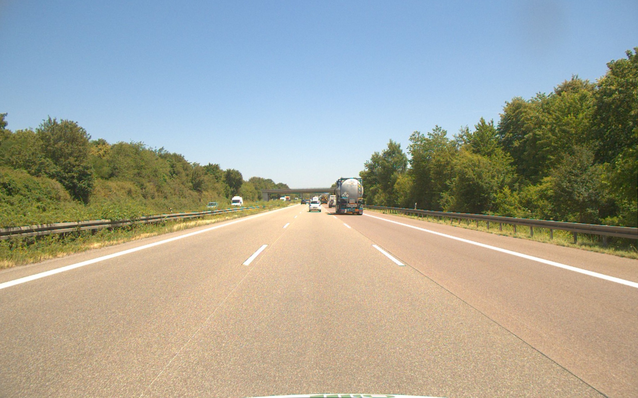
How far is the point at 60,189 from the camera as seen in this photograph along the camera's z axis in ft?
215

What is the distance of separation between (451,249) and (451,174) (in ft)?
130

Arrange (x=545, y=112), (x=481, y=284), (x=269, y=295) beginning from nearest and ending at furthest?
1. (x=269, y=295)
2. (x=481, y=284)
3. (x=545, y=112)

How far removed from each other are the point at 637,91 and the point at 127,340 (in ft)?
78.2

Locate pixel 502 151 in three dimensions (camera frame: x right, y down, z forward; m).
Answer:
(19.57, -4.62, 59.01)

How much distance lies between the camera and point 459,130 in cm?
5563

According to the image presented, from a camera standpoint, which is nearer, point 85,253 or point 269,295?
point 269,295

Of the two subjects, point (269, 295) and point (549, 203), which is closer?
point (269, 295)

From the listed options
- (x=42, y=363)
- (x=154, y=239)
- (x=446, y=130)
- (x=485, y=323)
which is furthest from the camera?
(x=446, y=130)

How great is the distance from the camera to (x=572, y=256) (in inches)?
584

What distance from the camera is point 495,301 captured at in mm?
8239

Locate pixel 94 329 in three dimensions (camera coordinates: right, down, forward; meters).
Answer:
(-2.74, 1.52, 6.38)

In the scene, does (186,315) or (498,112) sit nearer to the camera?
(186,315)

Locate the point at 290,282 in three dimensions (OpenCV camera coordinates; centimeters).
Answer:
(-63, 154, 995)

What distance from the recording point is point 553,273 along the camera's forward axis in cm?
1143

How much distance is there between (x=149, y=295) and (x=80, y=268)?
13.9 feet

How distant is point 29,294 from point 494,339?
7154 mm

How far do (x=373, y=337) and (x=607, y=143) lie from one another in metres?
36.5

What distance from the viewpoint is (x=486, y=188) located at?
154ft

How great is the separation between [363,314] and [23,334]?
13.4 feet

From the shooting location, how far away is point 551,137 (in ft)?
134

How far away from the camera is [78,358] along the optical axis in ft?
16.6

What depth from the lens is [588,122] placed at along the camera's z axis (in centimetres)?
3937
